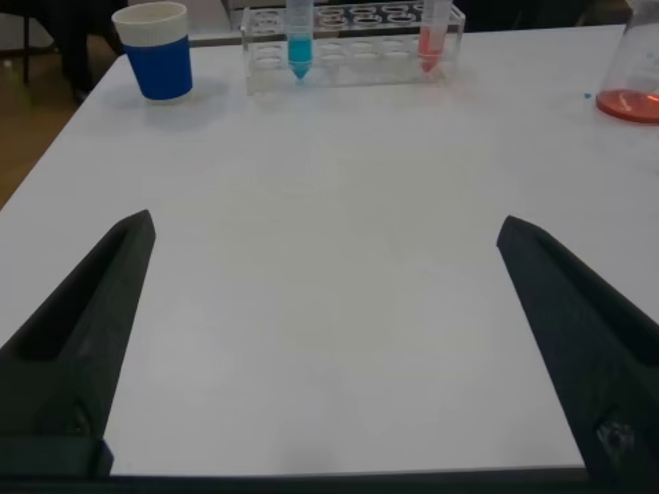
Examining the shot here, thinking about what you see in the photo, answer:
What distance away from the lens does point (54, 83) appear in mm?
2267

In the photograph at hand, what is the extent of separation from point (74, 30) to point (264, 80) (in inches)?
71.01

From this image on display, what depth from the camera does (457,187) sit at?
0.38 meters

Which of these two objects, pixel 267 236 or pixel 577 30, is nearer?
pixel 267 236

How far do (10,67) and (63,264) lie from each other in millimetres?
2342

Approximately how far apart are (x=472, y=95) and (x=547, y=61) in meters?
0.14

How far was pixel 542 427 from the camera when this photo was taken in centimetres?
22.9

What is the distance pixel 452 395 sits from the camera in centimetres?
24.0

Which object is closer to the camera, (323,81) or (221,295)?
(221,295)

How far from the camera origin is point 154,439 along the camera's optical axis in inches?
8.51

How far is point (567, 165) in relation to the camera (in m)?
0.40

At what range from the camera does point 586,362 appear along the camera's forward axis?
0.10m

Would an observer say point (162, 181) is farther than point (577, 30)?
No

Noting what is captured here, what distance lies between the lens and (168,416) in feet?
0.74

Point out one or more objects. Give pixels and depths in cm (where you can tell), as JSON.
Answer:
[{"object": "beaker", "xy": [651, 69]}, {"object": "blue tube", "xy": [301, 40], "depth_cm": 47.9}]

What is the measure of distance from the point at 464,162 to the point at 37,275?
14.01 inches

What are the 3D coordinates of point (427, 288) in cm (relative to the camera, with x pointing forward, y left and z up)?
(29.4, -6.2, -2.7)

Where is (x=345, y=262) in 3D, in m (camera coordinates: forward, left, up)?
(0.311, -0.010, -0.011)
